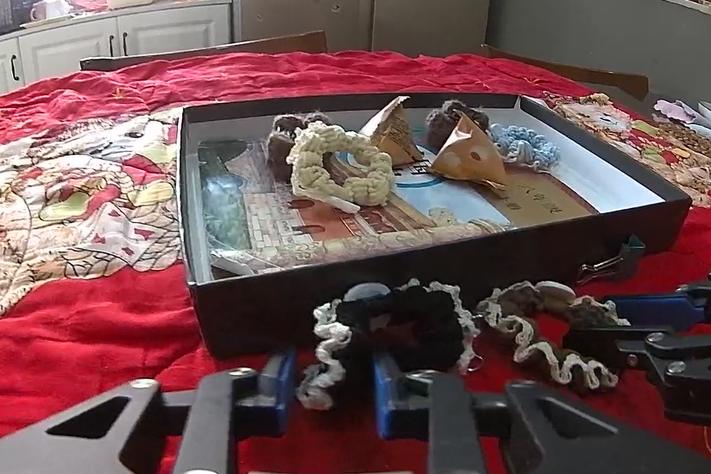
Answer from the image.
Estimate the cream scrunchie near column 318, row 140's real width, not how big it looks in the image. Measure in inches.
Answer:
2.6 inches.
What's the range from the camera to the black box? Measure in inches.
Answer:
6.6 inches.
Could you estimate how far the red quilted cloth is from the camera? Measure in inches.
Answer:
7.3 inches.
